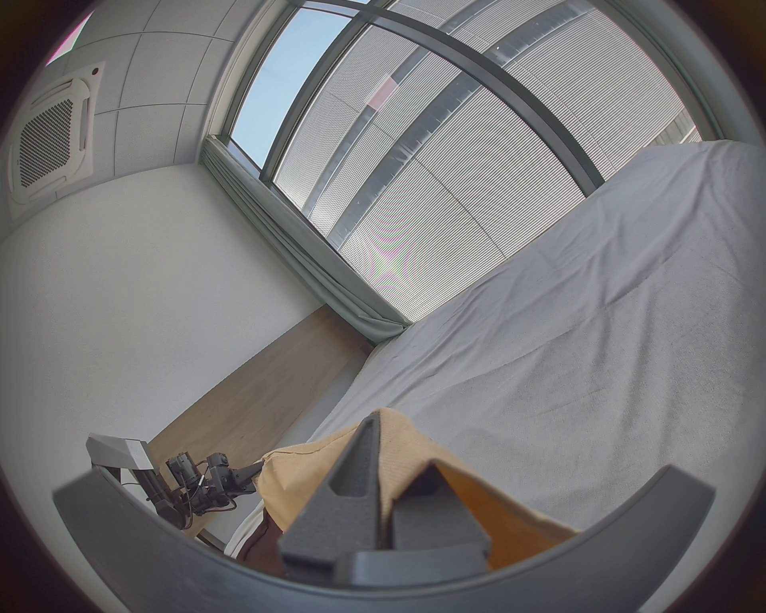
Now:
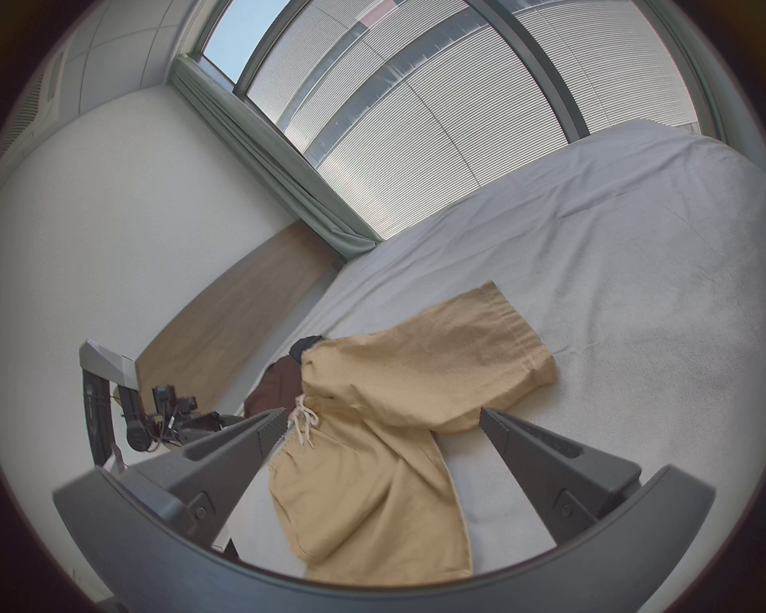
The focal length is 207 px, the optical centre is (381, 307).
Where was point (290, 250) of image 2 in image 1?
[317, 335]
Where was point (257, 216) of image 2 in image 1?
[284, 301]
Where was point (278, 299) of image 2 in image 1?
[304, 388]
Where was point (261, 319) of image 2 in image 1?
[286, 409]
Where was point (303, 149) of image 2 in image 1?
[327, 232]
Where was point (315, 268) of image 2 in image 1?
[342, 354]
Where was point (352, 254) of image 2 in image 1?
[380, 339]
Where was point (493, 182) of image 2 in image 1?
[518, 253]
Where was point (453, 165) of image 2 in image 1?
[475, 240]
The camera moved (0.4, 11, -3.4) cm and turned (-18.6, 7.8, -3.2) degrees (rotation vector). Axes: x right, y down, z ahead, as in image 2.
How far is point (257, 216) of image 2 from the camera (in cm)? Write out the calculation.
Match in image 1: (284, 301)
Lens distortion: too large to triangulate
Estimated depth ~ 114.1 cm
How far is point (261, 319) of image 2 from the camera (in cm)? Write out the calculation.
Match in image 1: (286, 409)
Lens distortion: too large to triangulate
Estimated depth ~ 97.9 cm
